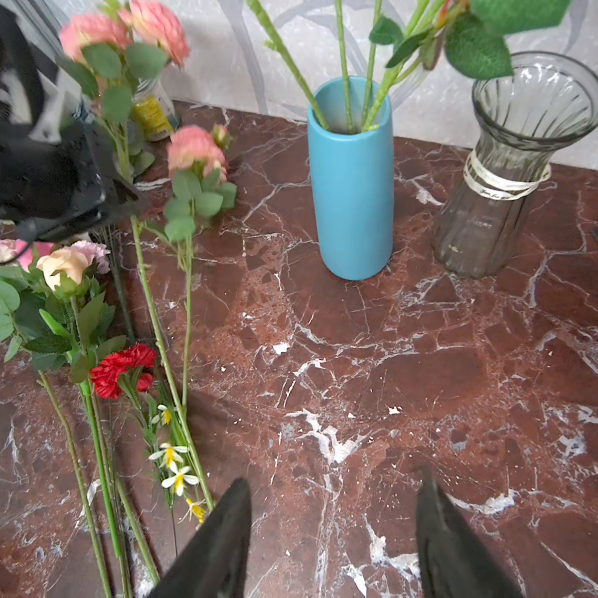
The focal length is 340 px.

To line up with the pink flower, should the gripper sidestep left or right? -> left
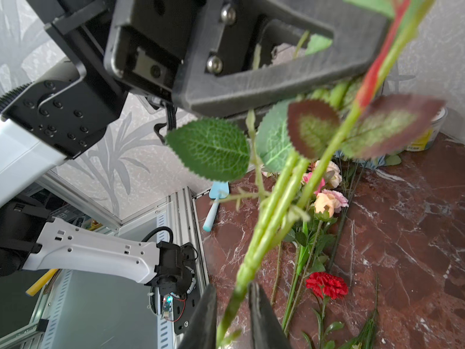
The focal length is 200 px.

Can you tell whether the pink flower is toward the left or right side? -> right
